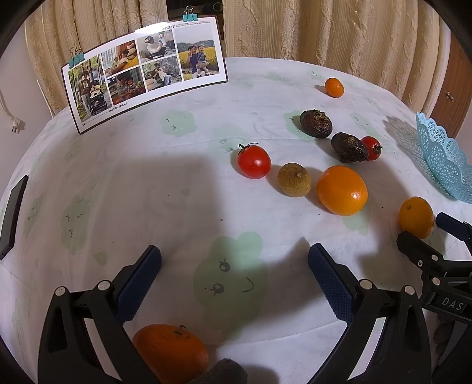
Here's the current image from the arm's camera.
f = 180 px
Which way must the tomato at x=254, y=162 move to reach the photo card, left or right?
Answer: left
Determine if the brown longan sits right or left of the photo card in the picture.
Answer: right
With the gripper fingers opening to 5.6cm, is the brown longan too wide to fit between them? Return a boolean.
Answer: false
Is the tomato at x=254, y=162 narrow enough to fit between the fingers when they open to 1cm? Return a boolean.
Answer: false
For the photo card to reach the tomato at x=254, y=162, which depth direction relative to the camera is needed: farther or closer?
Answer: closer
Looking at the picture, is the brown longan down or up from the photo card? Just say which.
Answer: down
